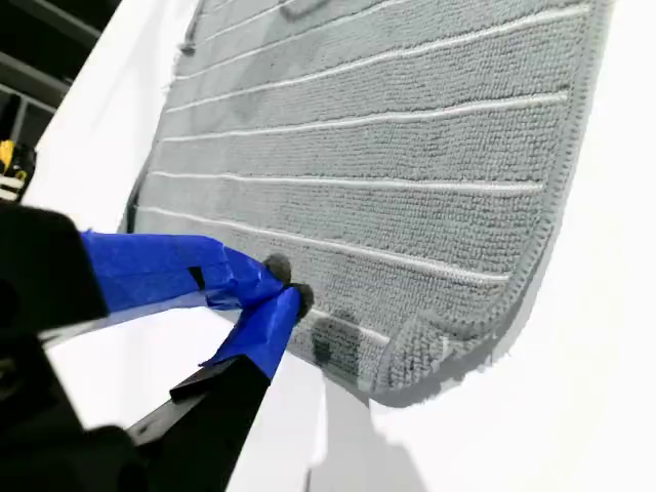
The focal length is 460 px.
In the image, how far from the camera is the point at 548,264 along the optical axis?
4.50 inches

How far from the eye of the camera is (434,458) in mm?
119

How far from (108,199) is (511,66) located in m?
0.34

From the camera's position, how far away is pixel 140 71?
1.354 ft

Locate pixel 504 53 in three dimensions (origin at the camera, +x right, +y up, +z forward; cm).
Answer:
(5.2, 5.8, 14.1)

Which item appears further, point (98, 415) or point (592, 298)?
point (98, 415)

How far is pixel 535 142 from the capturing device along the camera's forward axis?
0.409ft

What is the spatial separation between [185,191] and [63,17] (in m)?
2.79

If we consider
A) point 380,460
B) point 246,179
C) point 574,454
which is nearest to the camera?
point 574,454

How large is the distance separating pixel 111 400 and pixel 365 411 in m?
0.18

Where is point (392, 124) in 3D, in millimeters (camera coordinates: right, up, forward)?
(21, 43, 163)

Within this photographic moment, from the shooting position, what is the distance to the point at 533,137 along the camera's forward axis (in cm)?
12.6

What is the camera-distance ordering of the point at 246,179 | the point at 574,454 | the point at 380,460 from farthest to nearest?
the point at 246,179 → the point at 380,460 → the point at 574,454

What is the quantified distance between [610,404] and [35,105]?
289.5 cm

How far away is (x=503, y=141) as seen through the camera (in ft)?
0.43

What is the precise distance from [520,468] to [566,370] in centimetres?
2.5

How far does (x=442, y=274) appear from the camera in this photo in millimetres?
132

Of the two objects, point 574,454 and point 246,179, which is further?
point 246,179

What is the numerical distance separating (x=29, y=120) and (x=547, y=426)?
2.83 m

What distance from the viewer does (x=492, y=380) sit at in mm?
115

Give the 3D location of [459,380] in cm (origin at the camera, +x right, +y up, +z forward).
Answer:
(3.3, -3.5, 12.1)

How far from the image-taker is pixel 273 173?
0.680ft
